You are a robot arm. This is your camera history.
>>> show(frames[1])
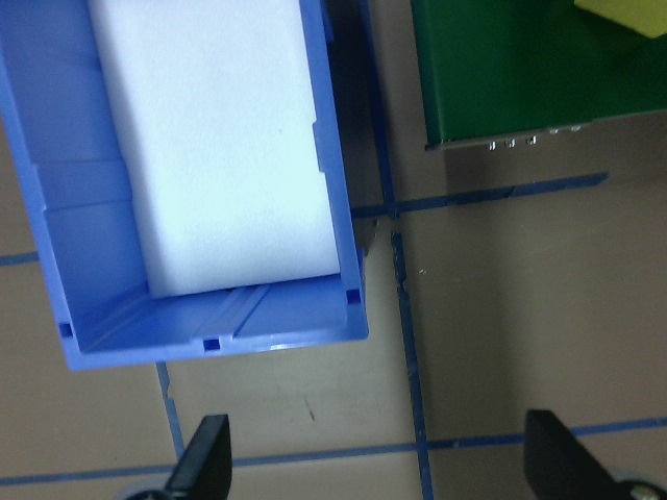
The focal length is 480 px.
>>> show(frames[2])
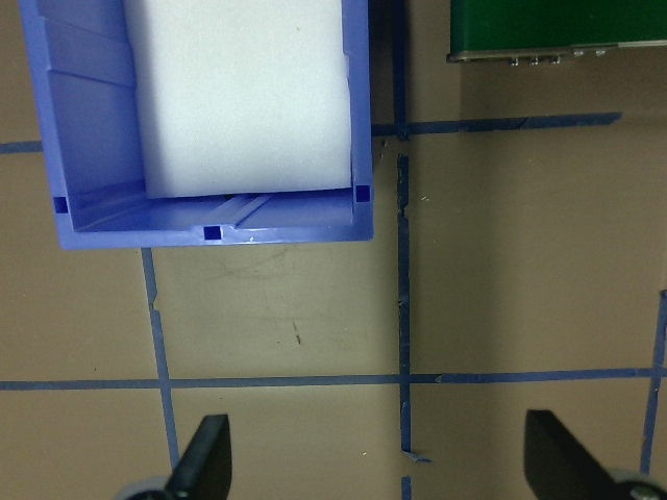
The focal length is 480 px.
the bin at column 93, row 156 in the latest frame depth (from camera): 32.8 cm
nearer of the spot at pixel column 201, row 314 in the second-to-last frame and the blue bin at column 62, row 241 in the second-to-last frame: The blue bin at column 62, row 241 in the second-to-last frame
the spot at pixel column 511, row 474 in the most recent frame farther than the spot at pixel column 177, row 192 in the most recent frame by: 9.4 cm
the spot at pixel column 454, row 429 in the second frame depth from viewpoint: 48.3 cm
